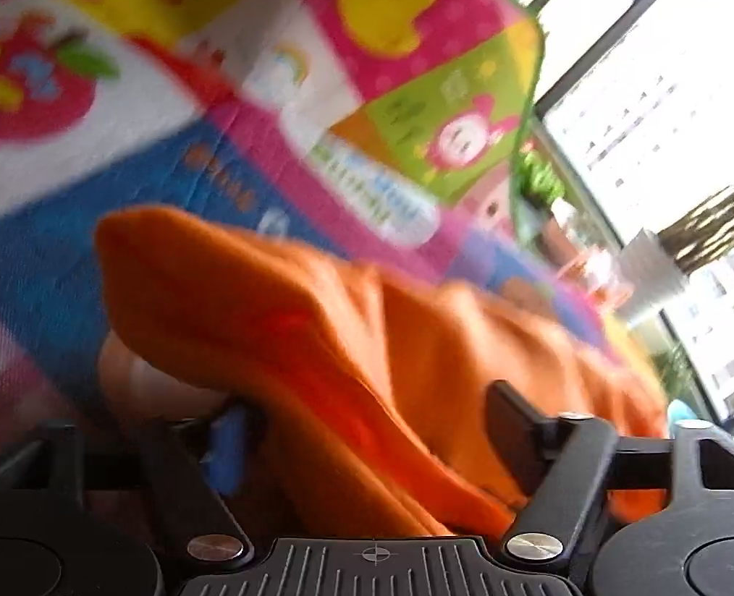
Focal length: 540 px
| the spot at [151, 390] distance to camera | 20.2 cm |
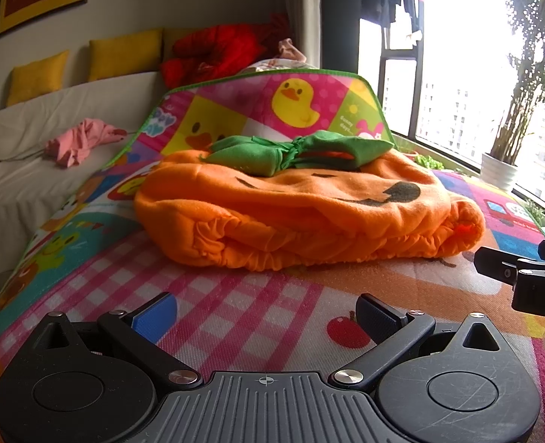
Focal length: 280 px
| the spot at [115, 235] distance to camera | 24.4 cm |
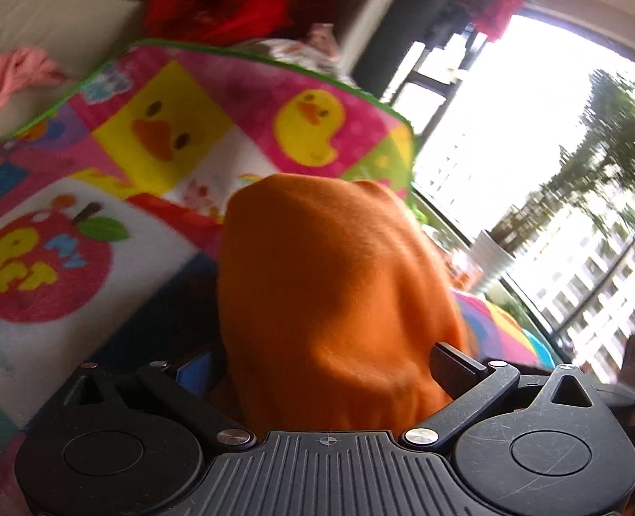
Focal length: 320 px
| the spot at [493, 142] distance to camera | 218.0 cm |
